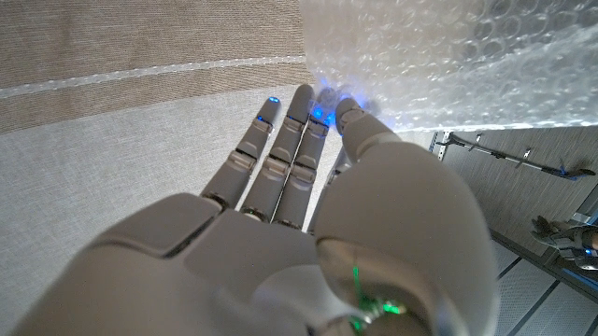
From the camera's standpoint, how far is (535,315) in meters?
1.189

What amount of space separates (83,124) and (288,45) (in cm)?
41.3

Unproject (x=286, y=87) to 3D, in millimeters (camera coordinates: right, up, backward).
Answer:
(-40, 198, -506)

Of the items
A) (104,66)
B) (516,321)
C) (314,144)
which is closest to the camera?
(314,144)

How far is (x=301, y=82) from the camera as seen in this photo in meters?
0.518

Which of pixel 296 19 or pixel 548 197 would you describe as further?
pixel 548 197

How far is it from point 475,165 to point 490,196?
9.20 inches

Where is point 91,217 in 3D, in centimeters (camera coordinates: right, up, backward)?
(-44.5, -8.1, -43.6)

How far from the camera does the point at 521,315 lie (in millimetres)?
1201

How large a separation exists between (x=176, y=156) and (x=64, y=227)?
0.249 metres

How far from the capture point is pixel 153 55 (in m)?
0.371

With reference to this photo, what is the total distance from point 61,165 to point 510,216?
2.222 metres

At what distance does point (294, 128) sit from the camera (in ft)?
0.421

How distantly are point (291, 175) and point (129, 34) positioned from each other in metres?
0.423

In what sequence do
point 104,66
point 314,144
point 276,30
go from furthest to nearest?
1. point 276,30
2. point 104,66
3. point 314,144

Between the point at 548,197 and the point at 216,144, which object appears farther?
the point at 548,197

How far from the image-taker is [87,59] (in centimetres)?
33.6

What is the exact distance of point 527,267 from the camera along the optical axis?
1378mm

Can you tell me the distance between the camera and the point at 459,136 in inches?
65.67

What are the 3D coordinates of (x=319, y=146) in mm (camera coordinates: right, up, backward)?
(10, 17, -129)

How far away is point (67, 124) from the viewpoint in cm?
35.8

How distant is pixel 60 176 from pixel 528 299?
6.949 feet

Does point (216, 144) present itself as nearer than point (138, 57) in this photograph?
No
